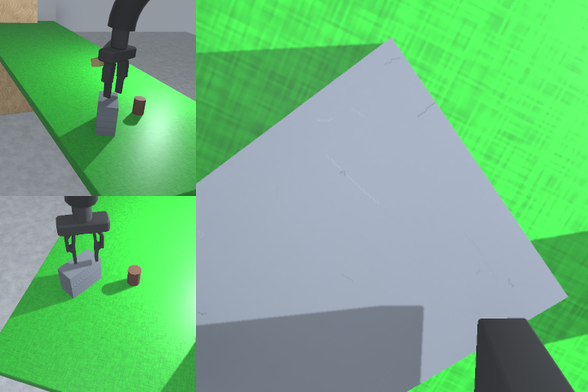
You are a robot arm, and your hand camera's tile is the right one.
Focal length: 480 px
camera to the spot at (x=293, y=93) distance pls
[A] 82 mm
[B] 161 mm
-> B
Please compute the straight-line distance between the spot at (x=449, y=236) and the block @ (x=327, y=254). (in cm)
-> 2.2 cm
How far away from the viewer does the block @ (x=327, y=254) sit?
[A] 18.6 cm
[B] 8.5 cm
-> B
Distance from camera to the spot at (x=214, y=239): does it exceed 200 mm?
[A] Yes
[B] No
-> B
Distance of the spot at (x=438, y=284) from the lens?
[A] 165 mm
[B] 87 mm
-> B
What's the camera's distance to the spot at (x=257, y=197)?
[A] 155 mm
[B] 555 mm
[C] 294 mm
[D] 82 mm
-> D
